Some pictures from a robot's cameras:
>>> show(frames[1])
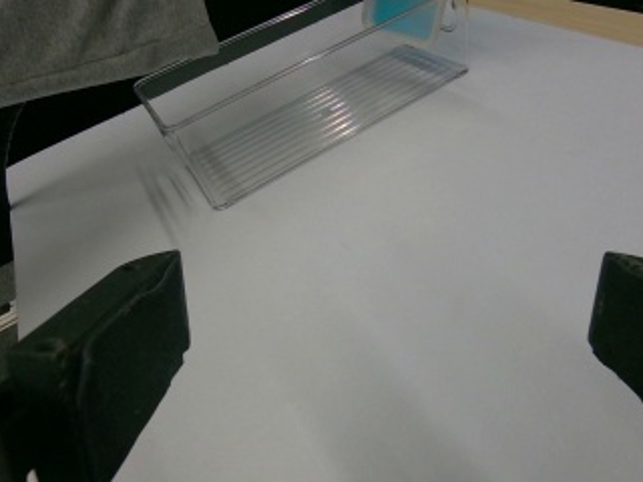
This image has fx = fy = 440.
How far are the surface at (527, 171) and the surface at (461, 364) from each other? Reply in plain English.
The surface at (461, 364) lies at a distance from the surface at (527, 171) of about 14.2cm.
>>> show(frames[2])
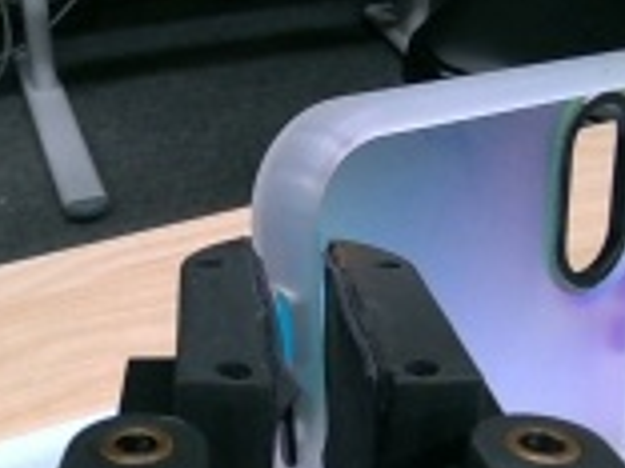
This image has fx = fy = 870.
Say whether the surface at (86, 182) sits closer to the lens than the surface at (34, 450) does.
No.
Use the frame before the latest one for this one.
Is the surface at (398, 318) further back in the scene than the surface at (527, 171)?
No.
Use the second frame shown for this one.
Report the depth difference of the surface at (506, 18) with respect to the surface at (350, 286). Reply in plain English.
Relative to the surface at (350, 286), the surface at (506, 18) is further back by 84.9cm.
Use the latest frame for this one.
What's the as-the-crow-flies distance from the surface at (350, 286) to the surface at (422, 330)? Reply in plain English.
The vector from the surface at (350, 286) to the surface at (422, 330) has a length of 1.3cm.
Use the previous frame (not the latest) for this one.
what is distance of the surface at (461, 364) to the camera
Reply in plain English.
The photo places the surface at (461, 364) at a depth of 19.8cm.
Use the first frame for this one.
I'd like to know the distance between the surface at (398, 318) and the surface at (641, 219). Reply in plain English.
The surface at (398, 318) and the surface at (641, 219) sit about 14.2cm from each other.
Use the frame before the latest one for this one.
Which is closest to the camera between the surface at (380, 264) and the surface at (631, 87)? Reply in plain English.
Between the surface at (380, 264) and the surface at (631, 87), the one closer to the camera is the surface at (380, 264).
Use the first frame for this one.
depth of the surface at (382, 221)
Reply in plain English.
The surface at (382, 221) appears at a camera distance of 27.4cm.
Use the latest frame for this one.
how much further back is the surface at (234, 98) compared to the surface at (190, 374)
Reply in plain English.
With the surface at (190, 374) set to zero depth, the surface at (234, 98) sits at 157.2cm.
